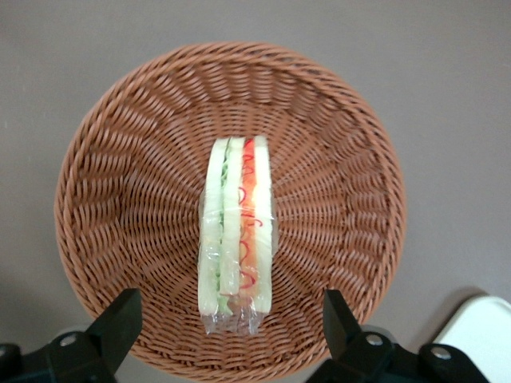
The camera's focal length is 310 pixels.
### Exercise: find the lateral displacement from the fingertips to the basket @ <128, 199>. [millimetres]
111 millimetres to the left

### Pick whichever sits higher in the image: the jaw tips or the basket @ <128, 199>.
the basket @ <128, 199>

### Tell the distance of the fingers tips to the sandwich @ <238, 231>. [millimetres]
65 millimetres

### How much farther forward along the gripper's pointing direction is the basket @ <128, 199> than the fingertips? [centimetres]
13.8 centimetres

